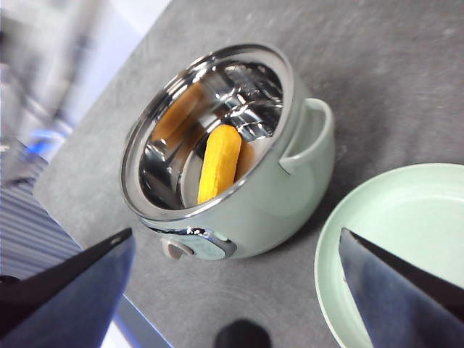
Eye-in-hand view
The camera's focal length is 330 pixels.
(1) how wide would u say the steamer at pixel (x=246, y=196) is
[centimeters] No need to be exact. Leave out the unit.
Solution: 21
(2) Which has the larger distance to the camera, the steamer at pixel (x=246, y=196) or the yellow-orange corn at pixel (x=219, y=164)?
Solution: yellow-orange corn
